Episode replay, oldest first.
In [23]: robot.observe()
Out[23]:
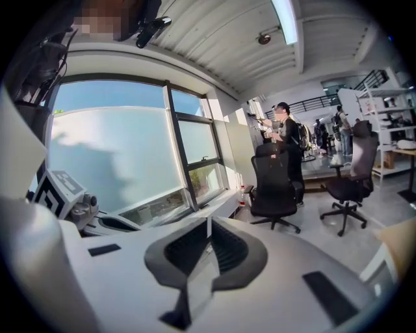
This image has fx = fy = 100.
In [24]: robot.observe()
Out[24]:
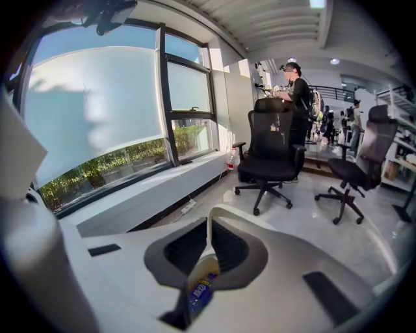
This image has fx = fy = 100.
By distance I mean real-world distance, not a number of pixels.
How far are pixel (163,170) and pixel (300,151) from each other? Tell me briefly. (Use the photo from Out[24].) I get 1.40 m.
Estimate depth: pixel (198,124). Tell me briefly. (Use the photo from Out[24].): It's 1.55 m away.
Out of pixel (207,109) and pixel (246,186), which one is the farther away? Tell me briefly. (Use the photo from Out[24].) Pixel (207,109) lies farther out.
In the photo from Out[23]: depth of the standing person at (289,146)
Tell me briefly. It's 1.09 m away.
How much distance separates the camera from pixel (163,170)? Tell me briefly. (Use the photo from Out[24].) It's 1.14 m away.
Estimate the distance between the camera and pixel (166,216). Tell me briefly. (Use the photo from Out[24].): It's 0.93 m away.
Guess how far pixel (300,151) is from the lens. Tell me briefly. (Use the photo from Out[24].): I'd say 0.61 m.
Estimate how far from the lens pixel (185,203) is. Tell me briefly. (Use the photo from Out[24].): Around 1.11 m.
